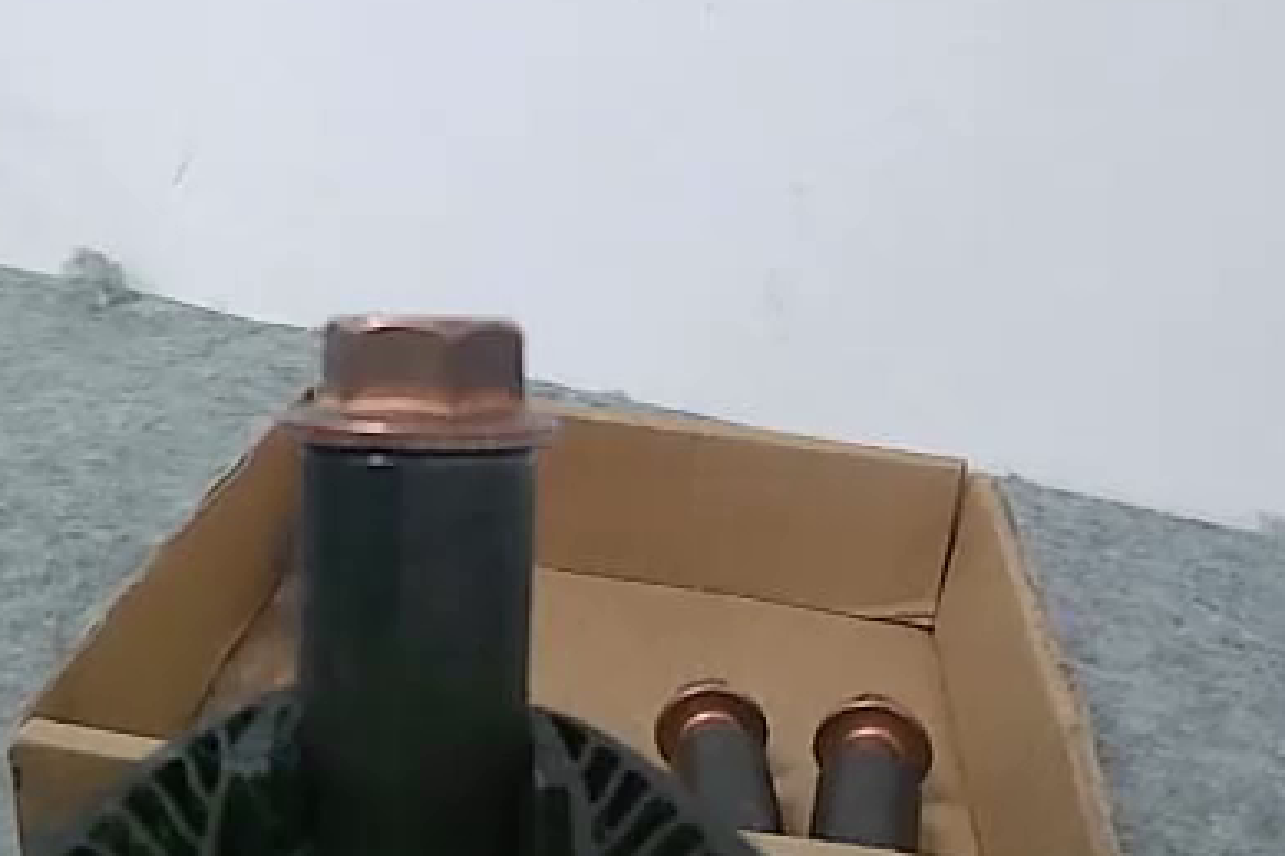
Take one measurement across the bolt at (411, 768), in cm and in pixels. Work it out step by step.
Actual size ≈ 1.6 cm
Endpoints: (312, 768), (523, 768)
Size in pixels = 523 − 312 = 211 px
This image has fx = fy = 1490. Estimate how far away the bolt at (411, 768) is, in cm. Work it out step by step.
Distance = focal length × actual size ÷ size in pixels = 1490 × 1.6 ÷ 211 = 11.3 cm
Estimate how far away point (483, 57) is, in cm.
47.5
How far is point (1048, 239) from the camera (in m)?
0.43
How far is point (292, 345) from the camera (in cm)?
49.0
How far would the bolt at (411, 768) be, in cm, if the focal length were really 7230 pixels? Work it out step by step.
Distance = focal length × actual size ÷ size in pixels = 7230 × 1.6 ÷ 211 = 54.8 cm
